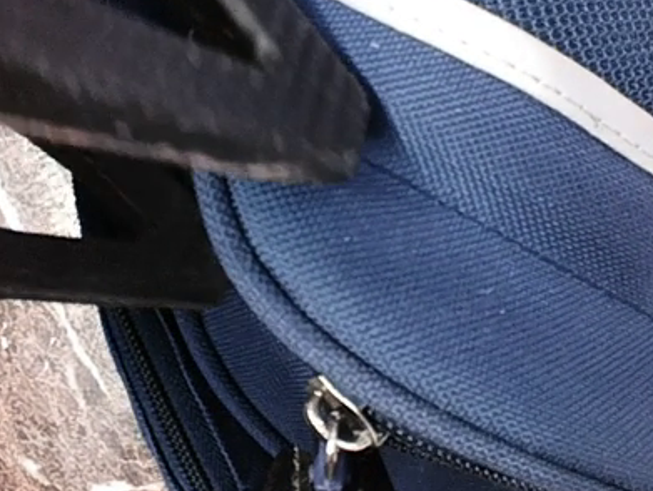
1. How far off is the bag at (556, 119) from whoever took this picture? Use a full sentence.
The distance between the lens and the bag at (556, 119) is 7.4 cm.
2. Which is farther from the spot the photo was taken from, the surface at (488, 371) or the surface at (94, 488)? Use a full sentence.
From the camera's viewpoint, the farther of the surface at (488, 371) and the surface at (94, 488) is the surface at (94, 488).
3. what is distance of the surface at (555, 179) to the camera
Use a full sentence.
The range from the camera to the surface at (555, 179) is 7.6 cm.
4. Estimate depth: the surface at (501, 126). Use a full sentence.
The z-distance from the camera to the surface at (501, 126) is 7.5 cm.
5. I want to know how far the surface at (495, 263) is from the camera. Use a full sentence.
The depth of the surface at (495, 263) is 7.7 cm.
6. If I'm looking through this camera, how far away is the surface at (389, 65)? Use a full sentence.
The distance from the camera to the surface at (389, 65) comes out to 7.3 cm.
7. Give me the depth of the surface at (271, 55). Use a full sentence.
The surface at (271, 55) lies at roughly 6.4 cm from the camera.
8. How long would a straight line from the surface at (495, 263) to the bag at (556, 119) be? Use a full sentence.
The segment joining the surface at (495, 263) and the bag at (556, 119) has a length of 2.2 cm.
